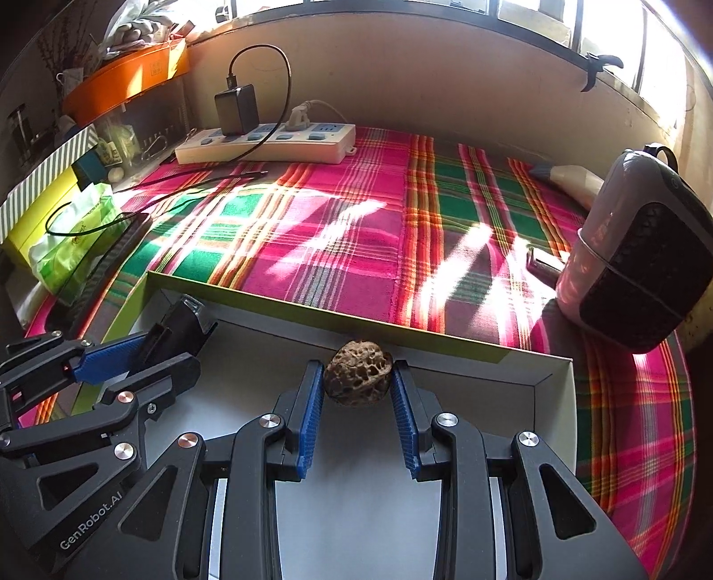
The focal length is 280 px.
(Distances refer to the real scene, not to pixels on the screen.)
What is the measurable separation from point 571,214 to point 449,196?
171 mm

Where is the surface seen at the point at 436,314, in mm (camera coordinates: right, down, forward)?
(49, 9, 158)

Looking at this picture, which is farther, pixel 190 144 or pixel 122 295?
pixel 190 144

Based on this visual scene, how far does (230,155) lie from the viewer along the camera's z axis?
11.15 inches

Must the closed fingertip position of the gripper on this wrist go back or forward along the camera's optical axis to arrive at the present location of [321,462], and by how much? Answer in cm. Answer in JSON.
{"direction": "back", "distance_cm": 2.0}

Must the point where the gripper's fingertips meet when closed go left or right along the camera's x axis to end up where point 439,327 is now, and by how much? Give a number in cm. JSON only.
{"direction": "right", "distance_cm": 4.8}

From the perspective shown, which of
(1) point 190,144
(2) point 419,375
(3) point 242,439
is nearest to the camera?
(3) point 242,439

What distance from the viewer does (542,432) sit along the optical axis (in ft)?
0.339

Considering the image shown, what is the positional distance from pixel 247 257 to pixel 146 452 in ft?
0.484

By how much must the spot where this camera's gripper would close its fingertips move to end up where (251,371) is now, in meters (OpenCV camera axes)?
(-0.055, 0.002, 0.005)

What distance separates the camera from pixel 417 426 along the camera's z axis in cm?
7.4

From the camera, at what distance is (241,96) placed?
24.4 centimetres

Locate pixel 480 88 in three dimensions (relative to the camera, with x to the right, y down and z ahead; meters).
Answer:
(0.182, -0.305, 0.278)

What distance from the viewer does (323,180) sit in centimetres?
24.8

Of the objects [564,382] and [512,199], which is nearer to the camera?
[564,382]

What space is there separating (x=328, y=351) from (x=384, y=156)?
0.245 metres

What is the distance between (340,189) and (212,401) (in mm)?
202

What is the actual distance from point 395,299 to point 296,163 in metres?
0.202

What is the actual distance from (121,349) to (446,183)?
300 millimetres

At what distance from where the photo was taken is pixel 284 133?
27.6cm

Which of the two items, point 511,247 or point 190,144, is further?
point 190,144

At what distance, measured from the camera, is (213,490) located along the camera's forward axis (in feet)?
0.197

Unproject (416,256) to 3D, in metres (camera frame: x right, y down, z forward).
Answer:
(0.044, -0.030, 0.187)

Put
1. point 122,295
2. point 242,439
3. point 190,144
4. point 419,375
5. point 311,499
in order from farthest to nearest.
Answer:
point 190,144
point 122,295
point 419,375
point 311,499
point 242,439

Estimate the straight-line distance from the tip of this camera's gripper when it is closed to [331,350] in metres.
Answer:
0.020

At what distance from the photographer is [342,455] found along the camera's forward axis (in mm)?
111

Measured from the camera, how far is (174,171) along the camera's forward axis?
0.295 m
